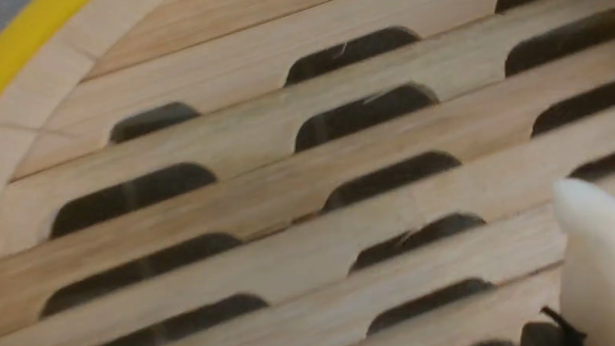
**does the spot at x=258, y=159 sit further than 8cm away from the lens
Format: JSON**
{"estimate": true}

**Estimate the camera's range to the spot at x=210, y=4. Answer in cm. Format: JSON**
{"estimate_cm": 16.1}

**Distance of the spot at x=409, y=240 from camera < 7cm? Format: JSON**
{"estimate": false}

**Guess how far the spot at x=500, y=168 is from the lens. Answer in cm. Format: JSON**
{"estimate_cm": 15.9}

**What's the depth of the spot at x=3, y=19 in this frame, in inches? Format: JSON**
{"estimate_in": 6.8}

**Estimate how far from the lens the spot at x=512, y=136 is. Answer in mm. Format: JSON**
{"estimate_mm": 161}

